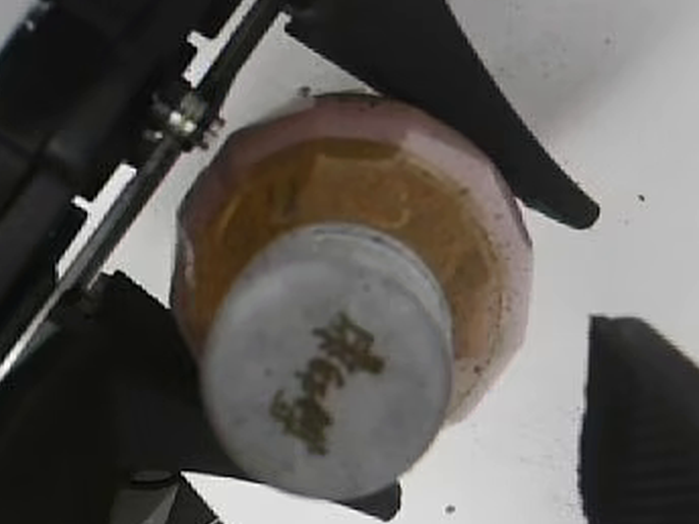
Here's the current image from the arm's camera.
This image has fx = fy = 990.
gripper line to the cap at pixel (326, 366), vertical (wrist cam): up 1 cm
